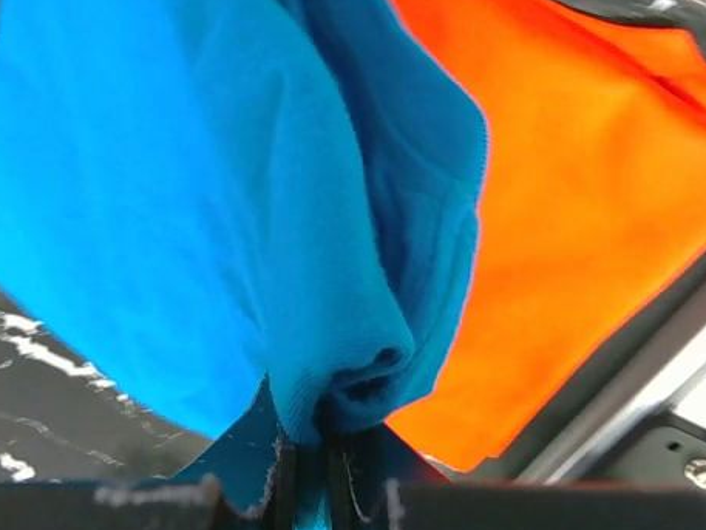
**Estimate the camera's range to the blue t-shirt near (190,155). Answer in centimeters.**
21.6

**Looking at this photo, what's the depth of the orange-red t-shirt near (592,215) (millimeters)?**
222

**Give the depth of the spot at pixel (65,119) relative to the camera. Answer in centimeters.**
24.4

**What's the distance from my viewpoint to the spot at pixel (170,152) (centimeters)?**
22.3

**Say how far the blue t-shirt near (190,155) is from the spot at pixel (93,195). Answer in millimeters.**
66

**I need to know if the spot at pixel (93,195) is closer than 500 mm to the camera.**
yes

